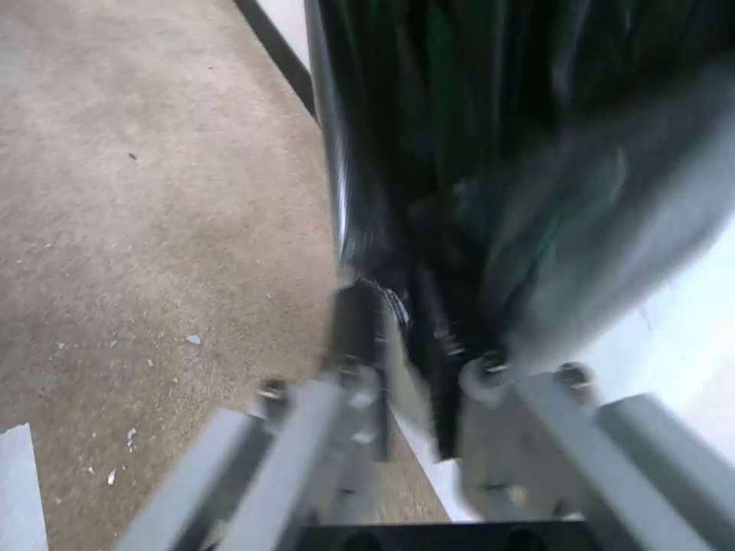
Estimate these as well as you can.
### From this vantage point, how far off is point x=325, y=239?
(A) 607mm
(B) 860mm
A

